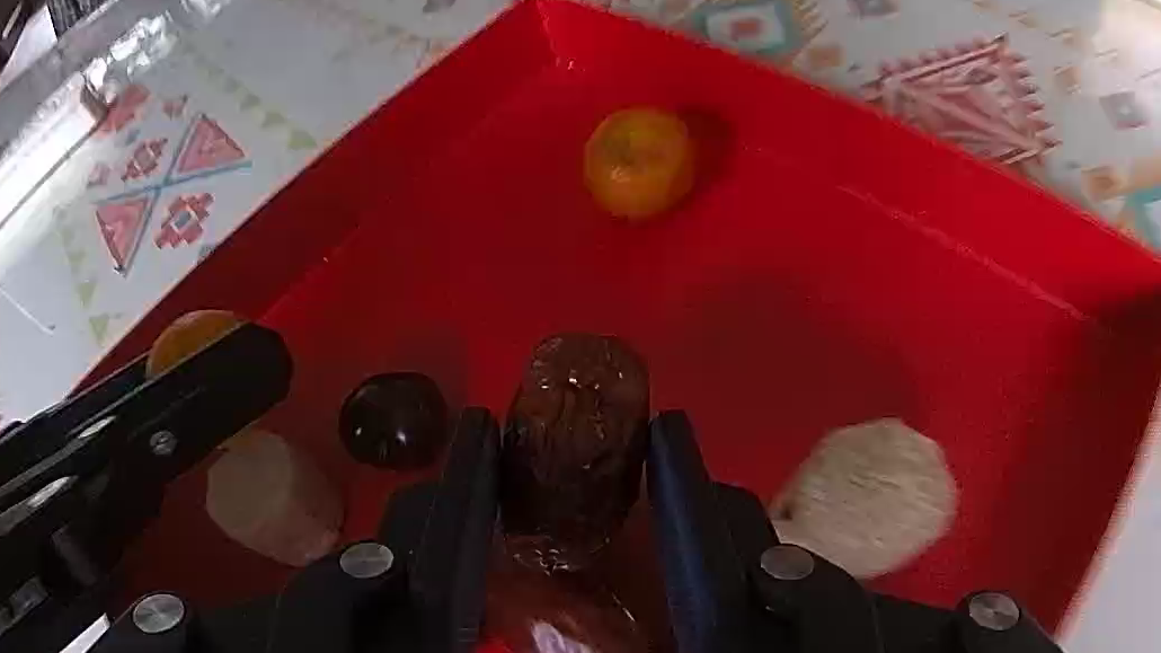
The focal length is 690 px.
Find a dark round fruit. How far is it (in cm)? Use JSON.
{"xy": [393, 422], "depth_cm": 15.8}
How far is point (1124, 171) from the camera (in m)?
0.172
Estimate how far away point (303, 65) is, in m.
0.319
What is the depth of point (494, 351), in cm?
18.7
